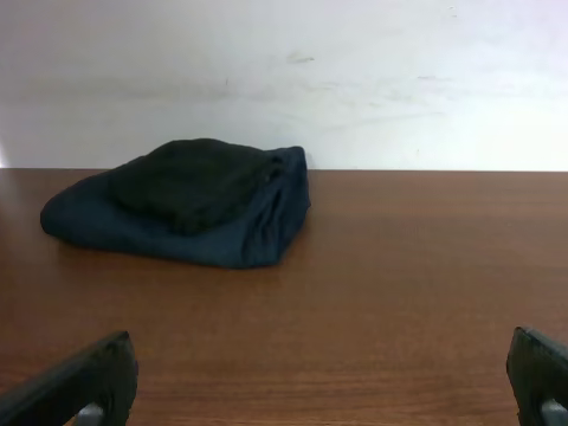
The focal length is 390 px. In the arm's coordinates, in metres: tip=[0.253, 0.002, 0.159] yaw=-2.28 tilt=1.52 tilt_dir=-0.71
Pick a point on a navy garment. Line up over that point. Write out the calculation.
Navy garment: pixel (83, 218)
Where the gripper would land: below the image
Offset right in the image: about -0.257 m
Offset up in the image: about 0.288 m
Image right, in the arm's axes = (cos(yaw), sin(yaw)) = (cos(-2.28), sin(-2.28)) = (-0.651, -0.759)
Image up, in the arm's axes = (-sin(yaw), cos(yaw)) = (0.759, -0.651)
Move = offset right * image right + offset up * image up = -0.257 * (-0.651, -0.759) + 0.288 * (0.759, -0.651) = (0.386, 0.008) m
New position = tip + move = (0.253, 0.002) + (0.386, 0.008) = (0.639, 0.010) m
Distance to move = sqrt(0.386^2 + 0.008^2) = 0.386 m
Lined up already (within 0.02 m)? 0.386 >= 0.02, so no
